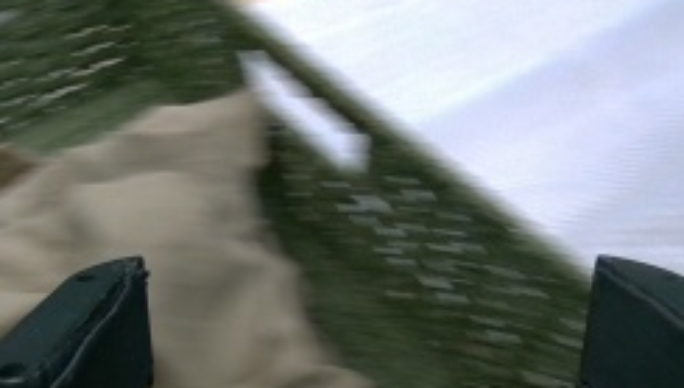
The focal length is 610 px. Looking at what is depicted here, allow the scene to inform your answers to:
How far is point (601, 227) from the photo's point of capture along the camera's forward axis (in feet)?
1.079

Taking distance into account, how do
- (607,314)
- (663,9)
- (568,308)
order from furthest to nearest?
(663,9)
(568,308)
(607,314)

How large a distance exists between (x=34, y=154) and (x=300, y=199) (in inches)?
6.58

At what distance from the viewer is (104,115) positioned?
0.378 m

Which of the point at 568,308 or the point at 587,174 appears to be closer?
the point at 568,308

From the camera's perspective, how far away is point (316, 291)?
0.300 meters

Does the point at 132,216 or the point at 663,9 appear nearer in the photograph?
the point at 132,216

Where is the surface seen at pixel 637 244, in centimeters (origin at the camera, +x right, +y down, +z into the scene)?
(15.5, 2.7, 32.1)

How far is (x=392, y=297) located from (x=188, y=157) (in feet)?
0.377

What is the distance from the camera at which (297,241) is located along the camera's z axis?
12.60 inches

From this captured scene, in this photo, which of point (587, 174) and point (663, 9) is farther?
point (663, 9)

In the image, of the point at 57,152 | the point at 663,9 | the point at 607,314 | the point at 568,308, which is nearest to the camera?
the point at 607,314

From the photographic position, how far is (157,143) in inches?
10.63

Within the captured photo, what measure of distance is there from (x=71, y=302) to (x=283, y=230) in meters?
0.246

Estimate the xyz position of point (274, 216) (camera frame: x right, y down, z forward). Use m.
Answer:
(-0.037, 0.013, 0.331)

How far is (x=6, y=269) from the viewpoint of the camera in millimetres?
219

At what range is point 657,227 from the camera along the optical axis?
12.92 inches

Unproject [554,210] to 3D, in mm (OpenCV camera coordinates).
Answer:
(117, 10, 338)

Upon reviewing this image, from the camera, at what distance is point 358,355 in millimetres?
278

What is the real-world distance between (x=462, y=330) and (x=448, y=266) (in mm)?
31

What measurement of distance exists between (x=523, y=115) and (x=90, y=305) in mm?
353

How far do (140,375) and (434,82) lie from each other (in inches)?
13.87

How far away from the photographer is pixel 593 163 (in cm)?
36.2
